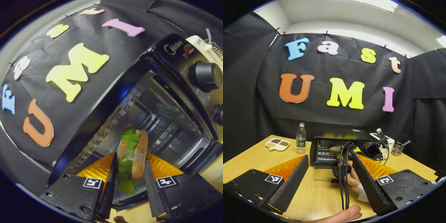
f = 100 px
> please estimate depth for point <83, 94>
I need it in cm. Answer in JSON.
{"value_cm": 54.6}
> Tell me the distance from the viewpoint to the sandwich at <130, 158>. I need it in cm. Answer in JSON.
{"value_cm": 10.2}
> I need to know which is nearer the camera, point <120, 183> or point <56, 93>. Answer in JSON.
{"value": "point <120, 183>"}
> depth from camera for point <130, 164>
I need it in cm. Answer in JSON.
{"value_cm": 9.7}
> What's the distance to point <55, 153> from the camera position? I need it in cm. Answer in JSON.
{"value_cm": 55.2}
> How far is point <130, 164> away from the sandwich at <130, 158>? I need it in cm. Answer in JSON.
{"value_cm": 0.9}
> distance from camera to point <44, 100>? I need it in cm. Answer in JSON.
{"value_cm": 55.2}
